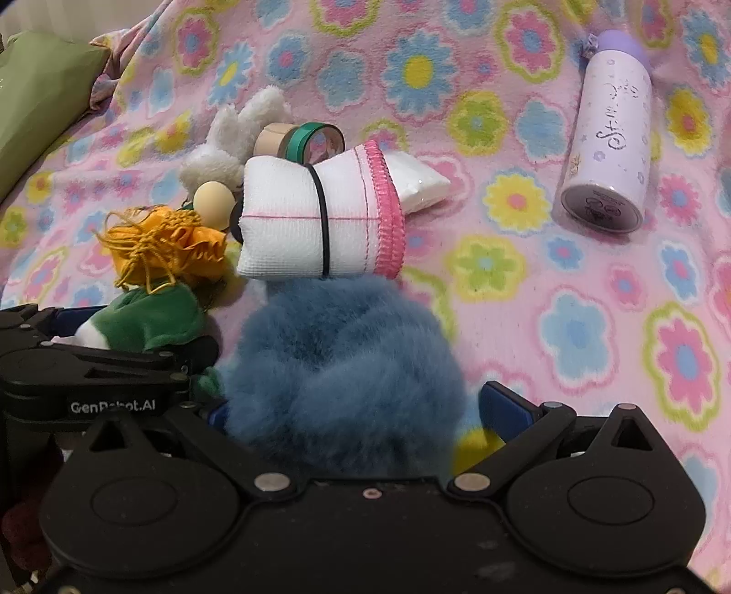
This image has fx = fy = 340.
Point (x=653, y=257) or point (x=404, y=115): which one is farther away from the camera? point (x=404, y=115)
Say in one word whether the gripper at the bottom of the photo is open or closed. Open
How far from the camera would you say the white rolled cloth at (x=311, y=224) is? approximately 149 millimetres
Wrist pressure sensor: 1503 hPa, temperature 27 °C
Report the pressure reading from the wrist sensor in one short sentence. The wrist sensor reads a pressure of 1503 hPa.
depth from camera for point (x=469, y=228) approximately 217 millimetres
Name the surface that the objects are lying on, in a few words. A pink floral blanket
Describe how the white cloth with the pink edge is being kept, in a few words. Rolled up, with a black band around it
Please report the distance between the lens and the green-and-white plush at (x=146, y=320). approximately 134 millimetres
